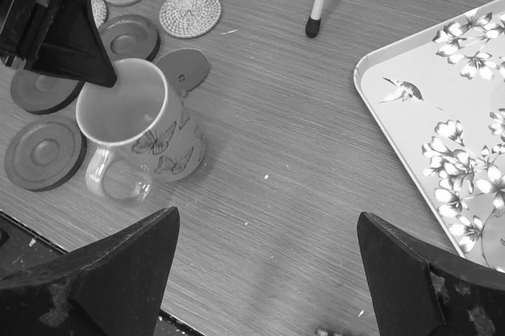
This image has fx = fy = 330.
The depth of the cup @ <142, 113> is 34 cm.
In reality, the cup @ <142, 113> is 9 cm wide.
